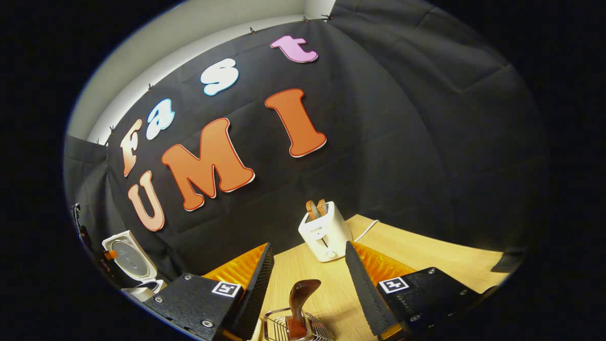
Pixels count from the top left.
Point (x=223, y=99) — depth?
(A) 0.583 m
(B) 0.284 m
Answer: (A)
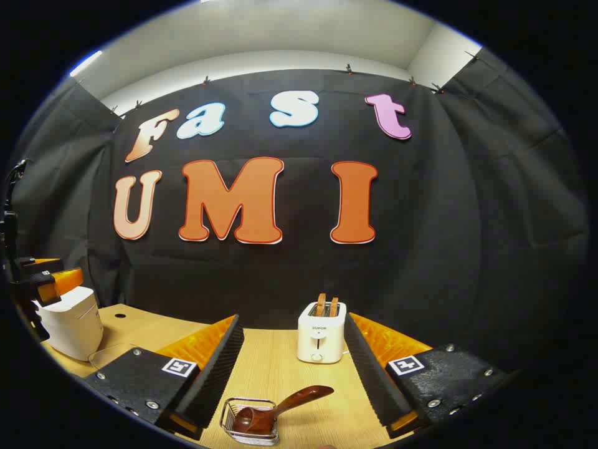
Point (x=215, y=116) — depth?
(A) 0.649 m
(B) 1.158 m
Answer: (A)
